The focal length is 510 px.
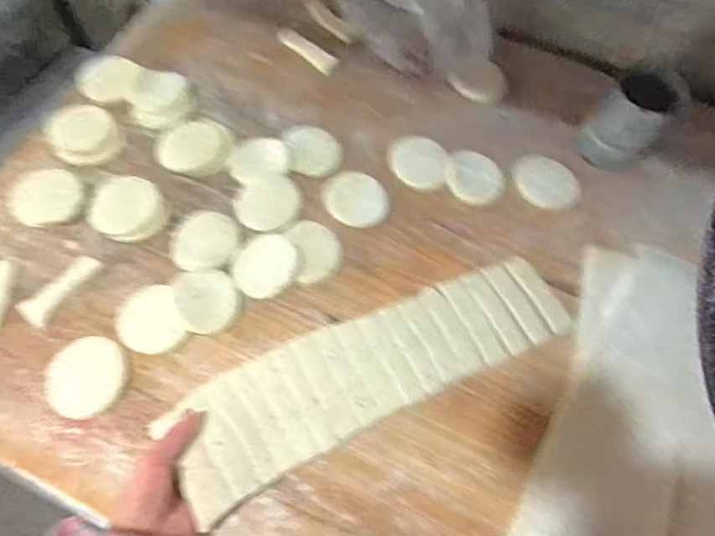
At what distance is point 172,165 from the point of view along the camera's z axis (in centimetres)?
62.6

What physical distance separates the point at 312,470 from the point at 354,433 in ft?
0.178

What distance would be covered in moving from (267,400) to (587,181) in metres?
0.542

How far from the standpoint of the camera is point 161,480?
1.340 feet

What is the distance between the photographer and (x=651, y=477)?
509 millimetres

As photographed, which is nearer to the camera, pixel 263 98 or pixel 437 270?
pixel 437 270

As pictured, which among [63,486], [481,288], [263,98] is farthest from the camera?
[263,98]

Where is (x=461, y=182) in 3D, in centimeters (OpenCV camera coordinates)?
(13.2, -10.9, 65.2)

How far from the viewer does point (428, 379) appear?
0.535 m

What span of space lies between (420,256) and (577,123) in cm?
34.5

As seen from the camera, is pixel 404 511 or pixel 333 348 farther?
pixel 333 348

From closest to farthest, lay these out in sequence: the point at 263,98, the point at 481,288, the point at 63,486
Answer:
the point at 63,486
the point at 481,288
the point at 263,98

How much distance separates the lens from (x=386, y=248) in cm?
60.9

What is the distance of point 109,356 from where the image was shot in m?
0.516

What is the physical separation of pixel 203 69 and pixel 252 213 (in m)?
0.272

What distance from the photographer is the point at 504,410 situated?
535mm

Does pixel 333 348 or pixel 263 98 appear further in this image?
pixel 263 98

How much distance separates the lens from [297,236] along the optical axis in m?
0.596

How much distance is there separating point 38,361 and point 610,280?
653mm

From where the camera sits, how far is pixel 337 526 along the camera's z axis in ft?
1.551

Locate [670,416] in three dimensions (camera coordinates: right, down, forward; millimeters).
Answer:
(322, 153, 541)

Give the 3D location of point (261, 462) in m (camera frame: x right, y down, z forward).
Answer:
(-0.092, 0.186, 0.478)

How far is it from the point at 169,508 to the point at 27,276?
320 millimetres
